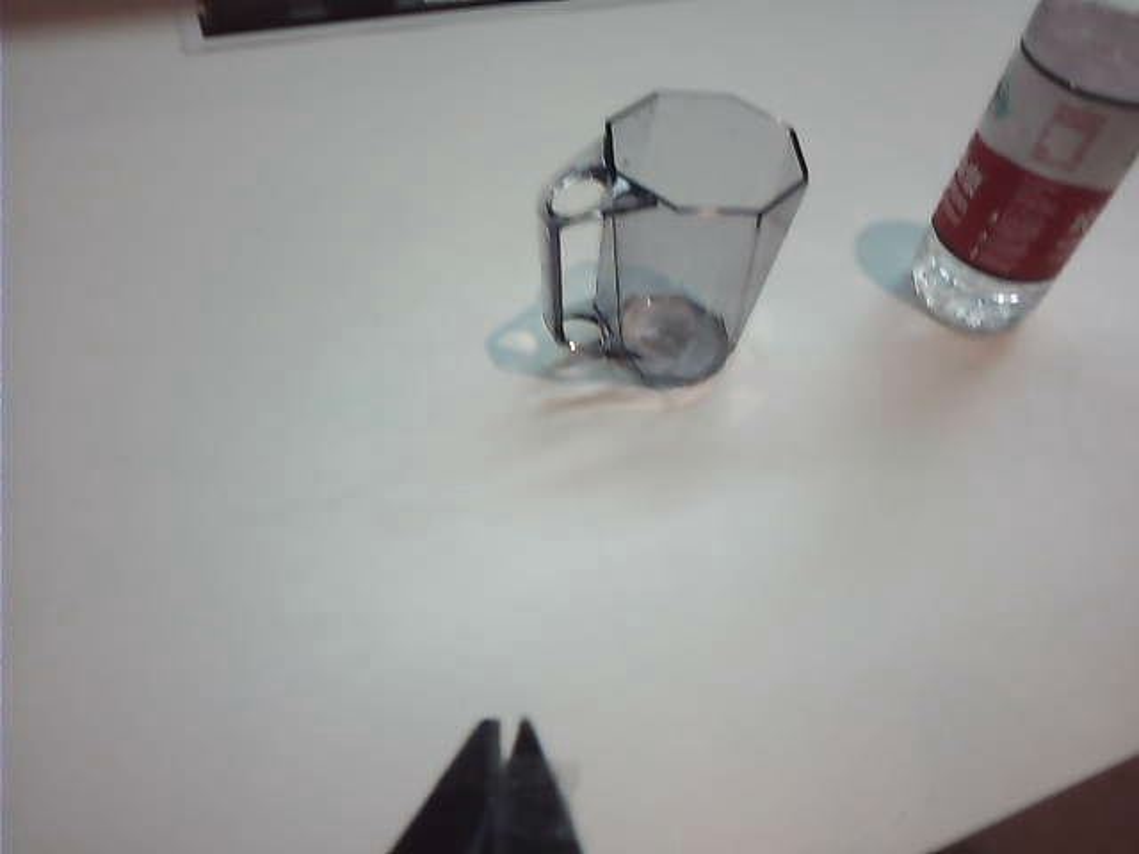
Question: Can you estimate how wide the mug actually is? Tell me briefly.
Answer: A gripper closing on the mug needs an opening of about 0.10 m.

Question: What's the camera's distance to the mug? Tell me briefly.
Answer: The camera sees the mug at a depth of 0.30 m.

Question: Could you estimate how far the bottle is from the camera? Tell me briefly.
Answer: The distance from the camera to the bottle is 0.35 m.

